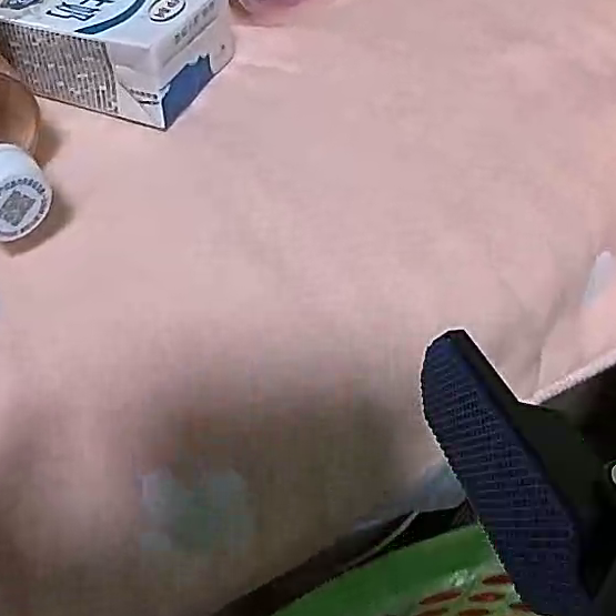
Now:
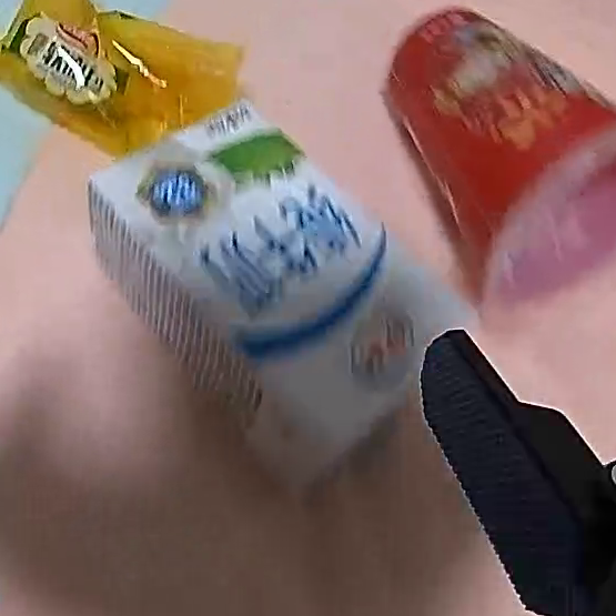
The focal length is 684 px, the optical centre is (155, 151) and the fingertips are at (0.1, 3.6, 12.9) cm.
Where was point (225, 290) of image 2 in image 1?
[65, 19]
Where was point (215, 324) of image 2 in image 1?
[64, 34]
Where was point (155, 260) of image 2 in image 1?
[20, 25]
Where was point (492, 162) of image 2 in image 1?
out of view
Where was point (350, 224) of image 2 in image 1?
out of view
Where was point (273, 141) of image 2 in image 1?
out of view
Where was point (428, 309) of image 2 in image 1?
out of view
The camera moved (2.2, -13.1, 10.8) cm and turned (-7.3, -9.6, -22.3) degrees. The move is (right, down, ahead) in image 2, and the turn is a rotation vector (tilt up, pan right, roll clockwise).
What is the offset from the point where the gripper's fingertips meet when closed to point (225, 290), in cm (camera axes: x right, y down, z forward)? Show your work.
In image 1: (65, 19)
Lens distortion: small
Without the rotation = (65, 19) rotated by (7.3, 9.6, 22.3) degrees = (252, -75)
Disparity in y = -75 - 290 = -365 px
Pixels from centre = -75 - 151 = -226 px
Depth = (focal length * move down - pixels from centre * move ahead) / disparity = (684 * (-13.1) - (-226) * 10.8) / (-365) = (-8960.4 - (-2440.8)) / (-365) = -6519.6 / (-365) = 17.9 cm
Right of the camera = (x - centre x) * depth / focal length = (225 - 155) * 17.9 / 684 = 1.8 cm
Down from the camera = (y - centre y) * depth / focal length = (290 - 151) * 17.9 / 684 = 3.6 cm
From the fingertips = (right, down, depth) - fingertips = (1.8, 3.6, 17.9) - (0.1, 3.6, 12.9) = (1.7, 0.0, 5.0) cm
Between the fingers? no
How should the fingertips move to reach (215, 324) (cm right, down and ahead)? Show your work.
In image 1: (64, 34)
Lens distortion: small
Without the rotation = (64, 34) rotated by (7.3, 9.6, 22.3) degrees = (245, -60)
Disparity in y = -60 - 324 = -384 px
Pixels from centre = -60 - 151 = -211 px
Depth = (focal length * move down - pixels from centre * move ahead) / disparity = (684 * (-13.1) - (-211) * 10.8) / (-384) = (-8960.4 - (-2278.8)) / (-384) = -6681.6 / (-384) = 17.4 cm
Right of the camera = (x - centre x) * depth / focal length = (215 - 155) * 17.4 / 684 = 1.5 cm
Down from the camera = (y - centre y) * depth / focal length = (324 - 151) * 17.4 / 684 = 4.4 cm
From the fingertips = (right, down, depth) - fingertips = (1.5, 4.4, 17.4) - (0.1, 3.6, 12.9) = (1.4, 0.8, 4.5) cm
Between the fingers? no
